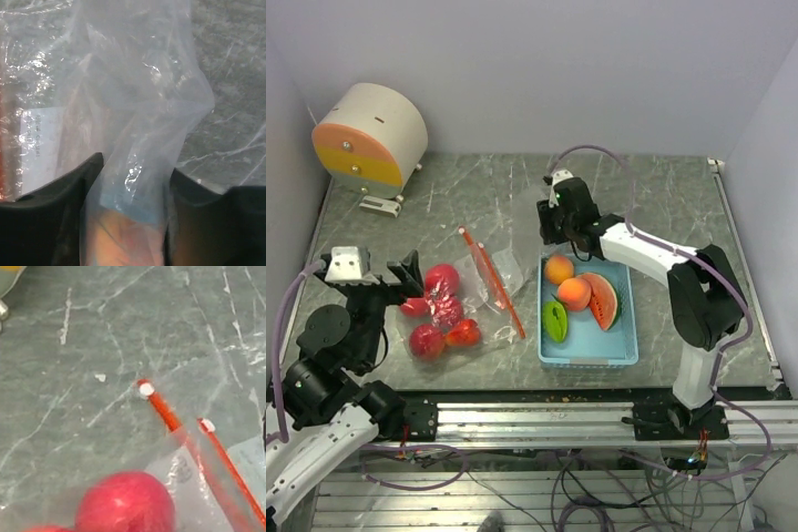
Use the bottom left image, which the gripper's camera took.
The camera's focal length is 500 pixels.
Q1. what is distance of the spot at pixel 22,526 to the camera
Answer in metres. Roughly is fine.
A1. 0.45 m.

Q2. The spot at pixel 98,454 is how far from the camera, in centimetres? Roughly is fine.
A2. 51 cm.

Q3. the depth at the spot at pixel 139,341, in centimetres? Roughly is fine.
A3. 61 cm.

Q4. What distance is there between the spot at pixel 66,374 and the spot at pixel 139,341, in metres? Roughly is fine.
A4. 0.10 m.

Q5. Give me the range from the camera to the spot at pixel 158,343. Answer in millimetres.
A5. 615 mm.

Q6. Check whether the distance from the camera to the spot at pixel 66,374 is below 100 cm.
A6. Yes.

